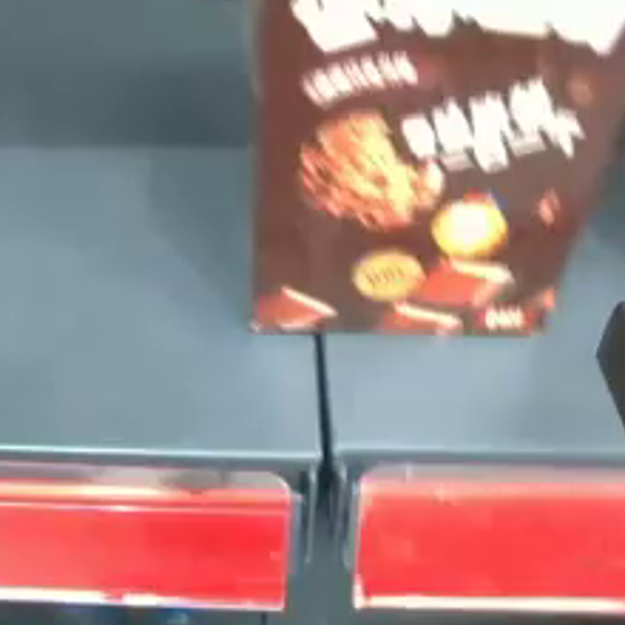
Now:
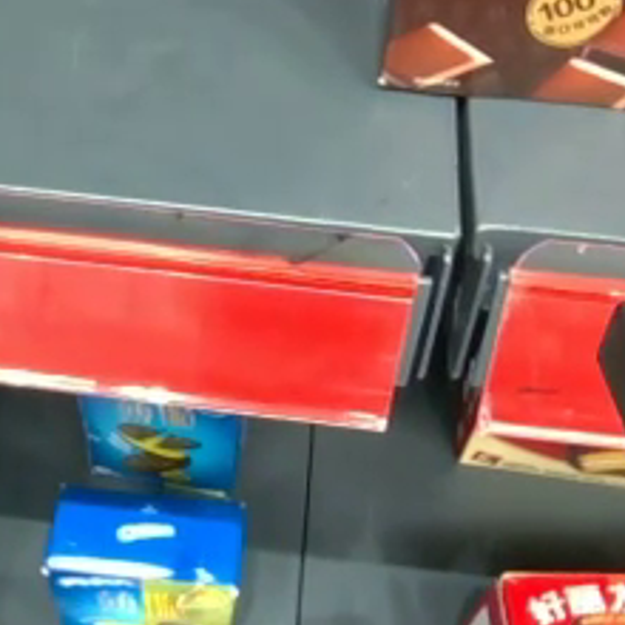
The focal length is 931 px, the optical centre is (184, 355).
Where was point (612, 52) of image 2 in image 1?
[424, 300]
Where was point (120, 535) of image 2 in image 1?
out of view
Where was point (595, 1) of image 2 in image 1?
[402, 272]
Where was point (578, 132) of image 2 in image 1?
[410, 357]
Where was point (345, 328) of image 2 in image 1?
[239, 535]
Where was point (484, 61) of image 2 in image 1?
[329, 312]
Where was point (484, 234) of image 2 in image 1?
[340, 453]
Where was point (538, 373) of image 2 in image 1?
[394, 558]
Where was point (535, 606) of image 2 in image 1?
out of view
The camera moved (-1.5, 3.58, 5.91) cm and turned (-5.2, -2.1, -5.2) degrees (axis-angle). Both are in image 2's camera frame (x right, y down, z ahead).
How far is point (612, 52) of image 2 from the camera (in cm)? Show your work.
In image 1: (424, 300)
Lens distortion: small
Without the rotation = (424, 300) rotated by (5.2, 2.1, 5.2) degrees = (471, 238)
Parallax in y = 238 − 52 = 186 px
Pixels from centre = 238 − 355 = -117 px
Depth = (focal length × move down − pixels from centre × move ahead) / parallax = (931 × 3.58 − (-117) × 5.91) / 186 = (3332.98 − (-691.47)) / 186 = 4024.45 / 186 = 21.6 cm
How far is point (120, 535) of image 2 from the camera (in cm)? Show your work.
In image 1: out of view, so can't triangulate
Estimated depth ≈ 47.8 cm
